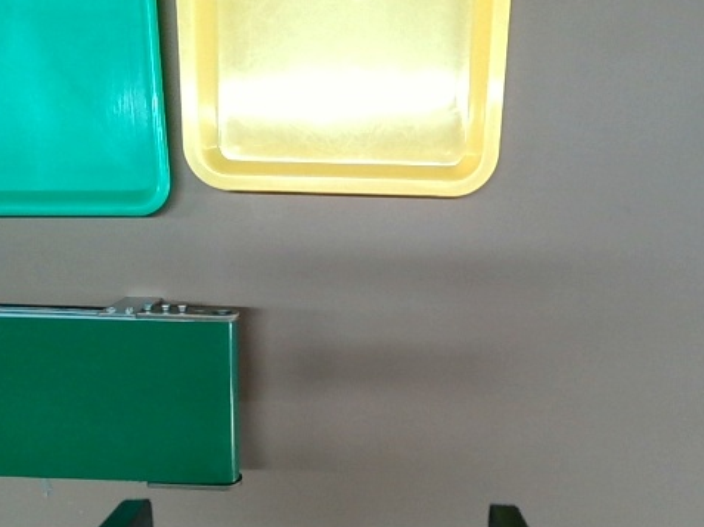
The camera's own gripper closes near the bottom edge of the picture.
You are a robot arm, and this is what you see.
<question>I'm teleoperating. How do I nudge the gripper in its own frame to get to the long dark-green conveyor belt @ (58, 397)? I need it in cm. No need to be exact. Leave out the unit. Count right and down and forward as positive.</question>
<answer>(-25, 5, 32)</answer>
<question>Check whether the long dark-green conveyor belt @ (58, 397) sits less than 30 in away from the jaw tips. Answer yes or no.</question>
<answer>yes</answer>
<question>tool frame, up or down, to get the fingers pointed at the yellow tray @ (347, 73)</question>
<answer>up</answer>
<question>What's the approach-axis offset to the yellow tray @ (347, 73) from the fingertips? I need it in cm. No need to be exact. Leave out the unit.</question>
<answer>35</answer>
